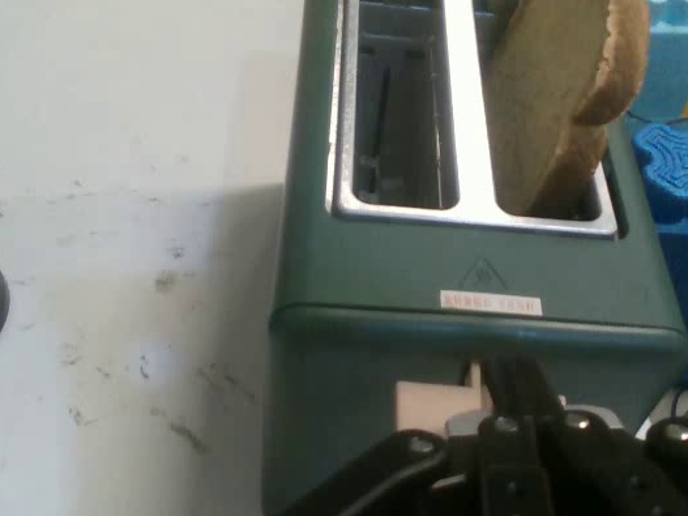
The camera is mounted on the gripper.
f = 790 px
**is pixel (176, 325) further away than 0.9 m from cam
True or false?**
False.

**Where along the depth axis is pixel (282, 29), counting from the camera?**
Approx. 58.6 cm.

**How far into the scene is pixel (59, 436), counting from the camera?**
Approx. 36.0 cm.

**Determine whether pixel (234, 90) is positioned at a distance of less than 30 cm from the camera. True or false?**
False.

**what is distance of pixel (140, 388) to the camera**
Approx. 37.9 cm.

